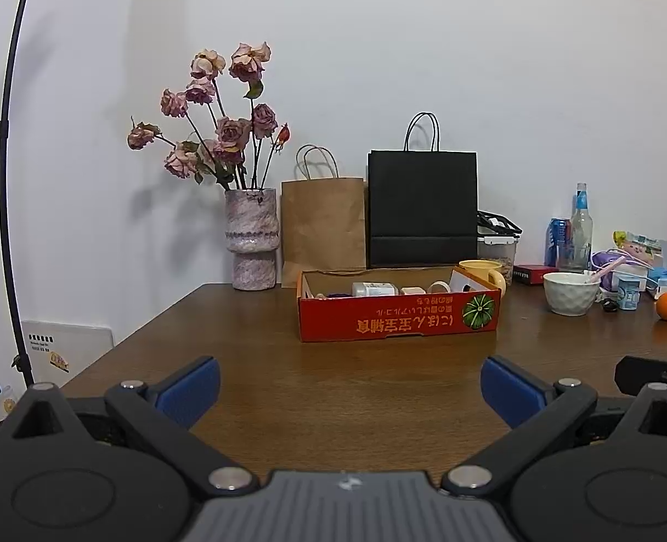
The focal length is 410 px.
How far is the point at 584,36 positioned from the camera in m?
0.903

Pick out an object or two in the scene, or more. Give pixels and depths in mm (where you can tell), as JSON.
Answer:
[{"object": "red cardboard box", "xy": [398, 317], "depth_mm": 627}, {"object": "light stand", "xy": [3, 166]}, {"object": "wooden table", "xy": [299, 386], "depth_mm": 483}, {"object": "brown paper bag", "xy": [322, 221], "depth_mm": 983}, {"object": "black bag", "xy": [423, 208], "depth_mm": 920}]

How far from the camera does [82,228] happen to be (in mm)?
1079

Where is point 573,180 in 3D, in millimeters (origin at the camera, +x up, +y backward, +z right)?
(253, -991, 674)

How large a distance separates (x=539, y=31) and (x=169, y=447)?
4.158 feet

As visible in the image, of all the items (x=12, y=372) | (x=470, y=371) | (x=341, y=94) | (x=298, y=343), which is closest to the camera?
(x=470, y=371)

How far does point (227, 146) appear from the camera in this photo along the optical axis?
81.6cm

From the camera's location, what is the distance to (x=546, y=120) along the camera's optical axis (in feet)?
3.164

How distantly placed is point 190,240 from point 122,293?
0.288 metres

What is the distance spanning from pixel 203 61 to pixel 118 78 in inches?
17.41

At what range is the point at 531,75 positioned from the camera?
3.092 feet

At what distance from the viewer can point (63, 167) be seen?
104.6 cm

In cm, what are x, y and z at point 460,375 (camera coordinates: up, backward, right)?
(-13.3, -49.0, 16.0)

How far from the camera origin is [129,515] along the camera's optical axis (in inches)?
1.84

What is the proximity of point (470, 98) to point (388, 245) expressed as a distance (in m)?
0.459

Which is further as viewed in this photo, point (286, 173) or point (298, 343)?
point (286, 173)

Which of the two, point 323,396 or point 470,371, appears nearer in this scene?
point 323,396

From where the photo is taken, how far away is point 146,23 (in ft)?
3.143
